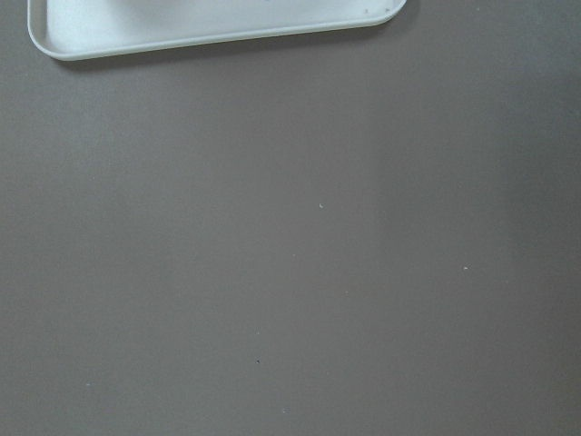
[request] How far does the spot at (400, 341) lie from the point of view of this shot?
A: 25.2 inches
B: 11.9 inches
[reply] B: 11.9 inches
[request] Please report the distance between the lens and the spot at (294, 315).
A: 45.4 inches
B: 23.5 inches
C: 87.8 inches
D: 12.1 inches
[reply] D: 12.1 inches
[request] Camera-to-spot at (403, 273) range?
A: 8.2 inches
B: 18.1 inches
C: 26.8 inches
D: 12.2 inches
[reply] D: 12.2 inches
